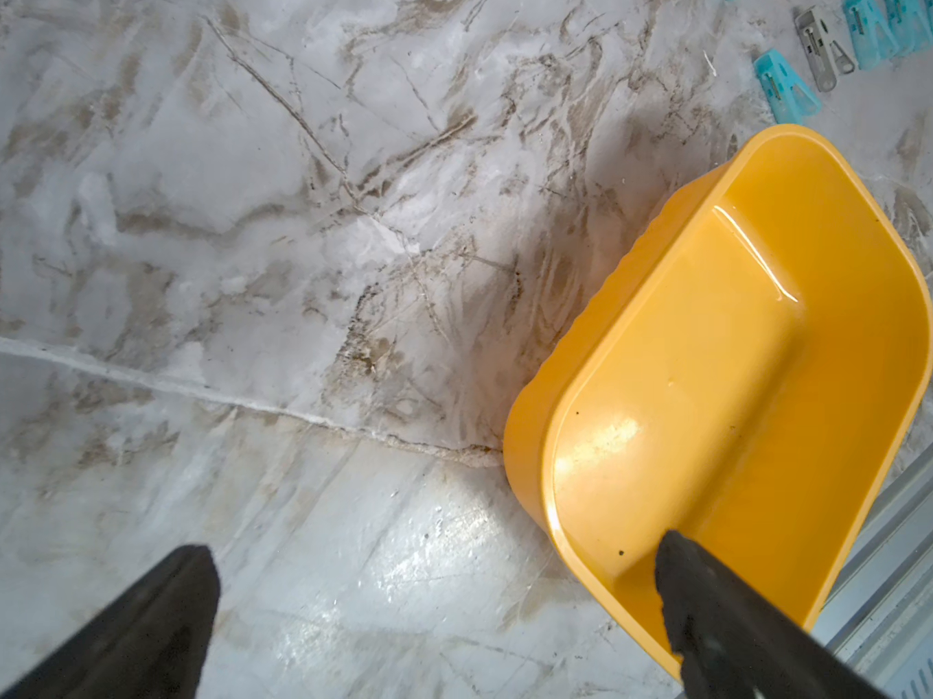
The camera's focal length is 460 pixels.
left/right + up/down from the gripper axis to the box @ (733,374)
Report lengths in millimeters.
187 millimeters to the right / 82 millimeters down
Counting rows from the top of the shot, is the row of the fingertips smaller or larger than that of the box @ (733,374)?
larger
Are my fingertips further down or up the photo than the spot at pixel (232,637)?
up
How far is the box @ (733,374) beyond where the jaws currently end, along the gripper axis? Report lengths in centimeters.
approx. 18.0 centimeters
